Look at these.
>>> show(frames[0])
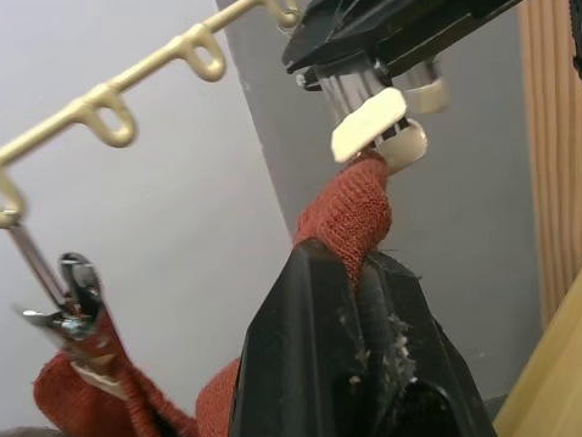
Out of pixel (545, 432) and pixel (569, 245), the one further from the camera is pixel (569, 245).
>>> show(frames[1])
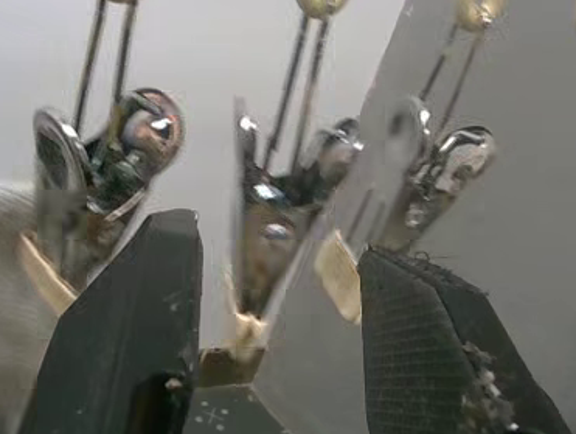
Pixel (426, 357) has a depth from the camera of 79 millimetres.
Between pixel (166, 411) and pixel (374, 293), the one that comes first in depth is pixel (166, 411).
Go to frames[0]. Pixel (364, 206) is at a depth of 89 millimetres.
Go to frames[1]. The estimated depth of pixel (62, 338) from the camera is 71 millimetres.
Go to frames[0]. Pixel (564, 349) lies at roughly 335 millimetres from the camera.
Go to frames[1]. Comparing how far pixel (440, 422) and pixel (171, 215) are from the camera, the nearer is pixel (440, 422).
